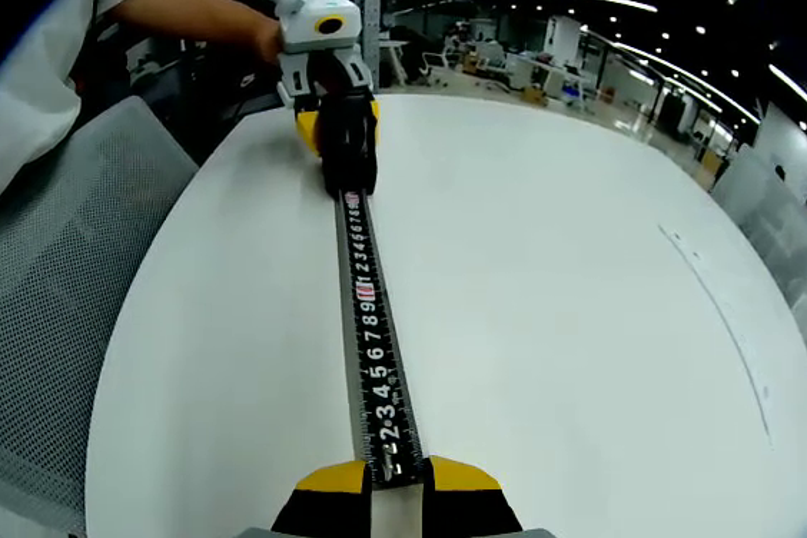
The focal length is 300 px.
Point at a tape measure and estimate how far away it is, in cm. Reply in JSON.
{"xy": [392, 454], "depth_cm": 11.3}
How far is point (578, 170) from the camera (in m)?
0.307
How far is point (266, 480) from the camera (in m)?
0.119
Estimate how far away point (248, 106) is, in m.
0.856
